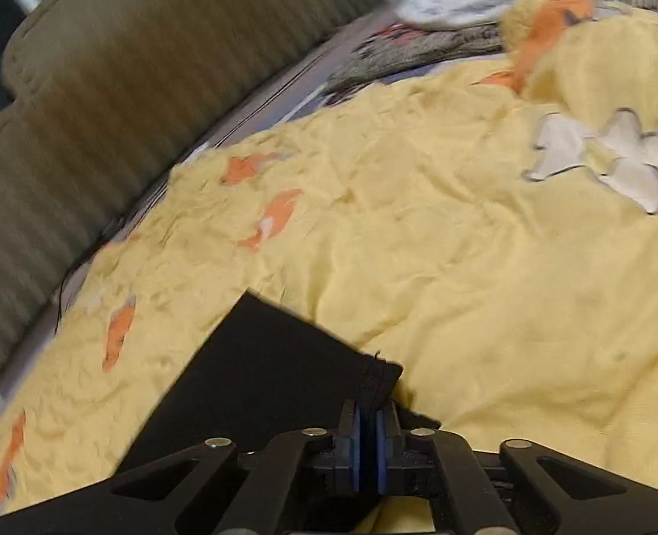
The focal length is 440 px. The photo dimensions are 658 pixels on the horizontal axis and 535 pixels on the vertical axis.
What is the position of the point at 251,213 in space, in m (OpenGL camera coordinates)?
(-0.070, 0.048, -0.390)

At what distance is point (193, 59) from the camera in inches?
51.41

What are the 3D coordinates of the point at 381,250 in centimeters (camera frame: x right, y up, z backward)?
(2.7, 0.9, -22.2)

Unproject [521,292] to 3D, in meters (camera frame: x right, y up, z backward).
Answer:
(0.076, -0.009, -0.163)

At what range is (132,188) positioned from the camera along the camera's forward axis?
1.267 metres

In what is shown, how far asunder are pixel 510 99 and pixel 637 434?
23.9 centimetres

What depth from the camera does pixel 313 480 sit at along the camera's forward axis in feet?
0.283

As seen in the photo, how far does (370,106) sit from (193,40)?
117.8 centimetres

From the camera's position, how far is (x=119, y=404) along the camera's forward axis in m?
0.280

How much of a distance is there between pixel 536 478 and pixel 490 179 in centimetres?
17.9

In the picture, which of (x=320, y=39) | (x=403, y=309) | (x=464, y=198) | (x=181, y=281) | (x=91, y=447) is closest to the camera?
(x=403, y=309)

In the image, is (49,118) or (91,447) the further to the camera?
(49,118)

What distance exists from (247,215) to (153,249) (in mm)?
204

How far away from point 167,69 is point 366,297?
4.485 feet

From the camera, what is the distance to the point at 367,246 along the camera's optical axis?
229 millimetres

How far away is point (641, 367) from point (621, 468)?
0.116ft

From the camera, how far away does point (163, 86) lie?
1.268m

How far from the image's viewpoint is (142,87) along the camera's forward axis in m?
1.229

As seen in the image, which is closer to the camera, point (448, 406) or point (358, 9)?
point (448, 406)

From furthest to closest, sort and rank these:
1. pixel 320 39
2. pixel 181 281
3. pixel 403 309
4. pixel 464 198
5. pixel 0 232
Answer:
pixel 320 39, pixel 0 232, pixel 181 281, pixel 464 198, pixel 403 309

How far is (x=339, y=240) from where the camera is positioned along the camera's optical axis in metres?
0.247

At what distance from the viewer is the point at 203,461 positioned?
0.079 m

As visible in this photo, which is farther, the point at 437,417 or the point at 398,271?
the point at 398,271
